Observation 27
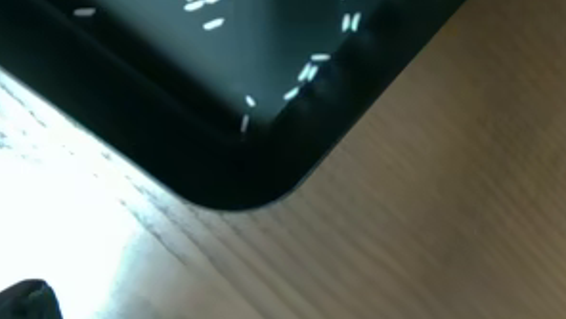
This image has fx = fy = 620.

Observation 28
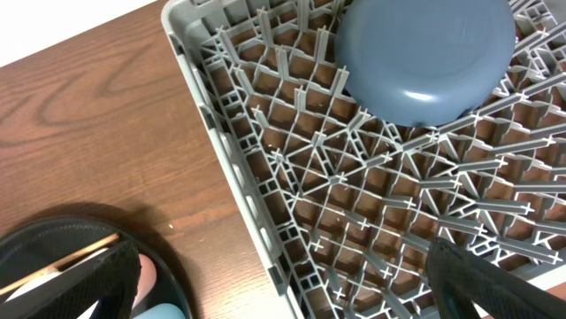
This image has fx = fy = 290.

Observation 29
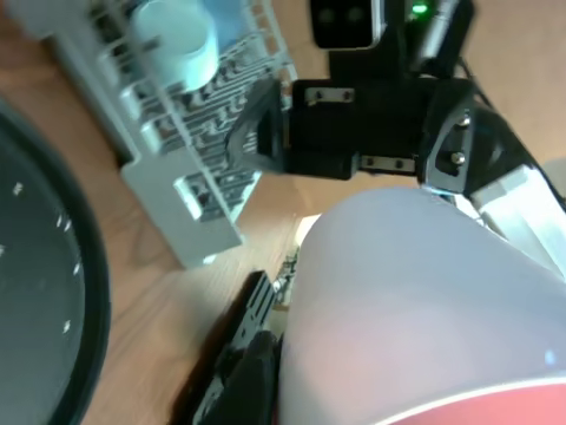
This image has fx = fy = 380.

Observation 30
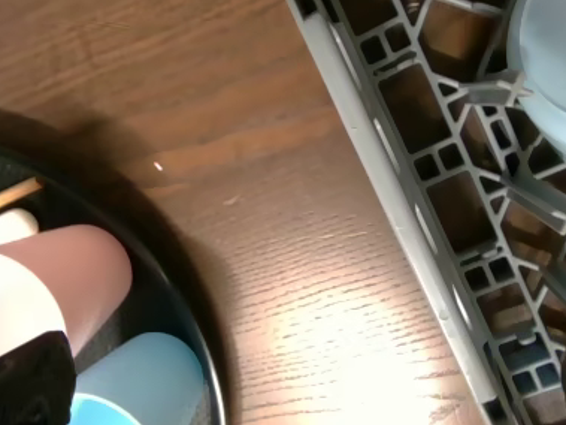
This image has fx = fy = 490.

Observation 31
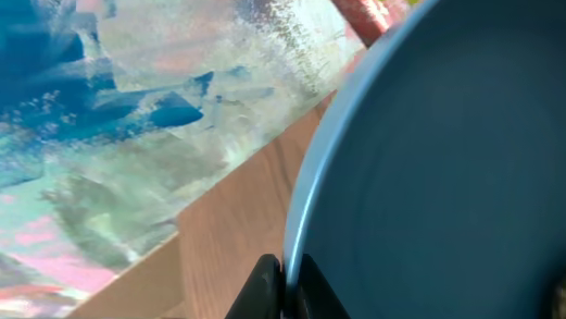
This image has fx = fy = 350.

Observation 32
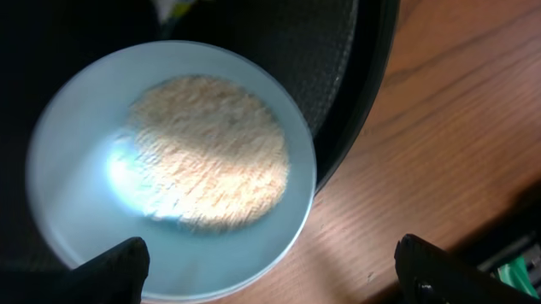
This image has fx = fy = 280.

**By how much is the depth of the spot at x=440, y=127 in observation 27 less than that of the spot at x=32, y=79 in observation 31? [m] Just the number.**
0.104

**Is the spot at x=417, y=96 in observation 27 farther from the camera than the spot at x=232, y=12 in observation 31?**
Nope.

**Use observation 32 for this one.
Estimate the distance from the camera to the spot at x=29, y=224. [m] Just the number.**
0.159

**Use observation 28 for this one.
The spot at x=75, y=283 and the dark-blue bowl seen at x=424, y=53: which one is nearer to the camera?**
spot at x=75, y=283

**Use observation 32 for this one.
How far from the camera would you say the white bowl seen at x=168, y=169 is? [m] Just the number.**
0.156

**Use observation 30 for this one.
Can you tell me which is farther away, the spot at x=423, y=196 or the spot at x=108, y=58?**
spot at x=108, y=58

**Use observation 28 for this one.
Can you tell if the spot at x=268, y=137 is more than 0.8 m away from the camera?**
Nope.

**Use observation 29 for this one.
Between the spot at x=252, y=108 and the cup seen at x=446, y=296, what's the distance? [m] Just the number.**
0.194

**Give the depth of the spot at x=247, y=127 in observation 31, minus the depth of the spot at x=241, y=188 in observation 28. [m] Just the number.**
0.143

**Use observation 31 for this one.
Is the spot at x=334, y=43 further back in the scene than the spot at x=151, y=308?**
Nope.

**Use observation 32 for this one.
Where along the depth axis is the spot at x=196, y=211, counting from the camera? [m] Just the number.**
0.164

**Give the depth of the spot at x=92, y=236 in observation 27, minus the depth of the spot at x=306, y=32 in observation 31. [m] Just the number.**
-0.138

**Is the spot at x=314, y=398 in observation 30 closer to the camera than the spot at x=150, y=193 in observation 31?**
Yep.

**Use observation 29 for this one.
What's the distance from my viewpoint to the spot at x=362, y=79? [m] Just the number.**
0.258

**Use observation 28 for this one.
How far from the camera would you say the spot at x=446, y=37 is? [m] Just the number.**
0.305

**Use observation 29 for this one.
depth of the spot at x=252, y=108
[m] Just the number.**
0.230

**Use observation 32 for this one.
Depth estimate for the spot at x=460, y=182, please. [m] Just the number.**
0.207

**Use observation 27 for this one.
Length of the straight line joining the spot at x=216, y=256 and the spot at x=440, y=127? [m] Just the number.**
0.095

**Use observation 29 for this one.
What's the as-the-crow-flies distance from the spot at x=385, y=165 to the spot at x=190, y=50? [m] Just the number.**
0.305

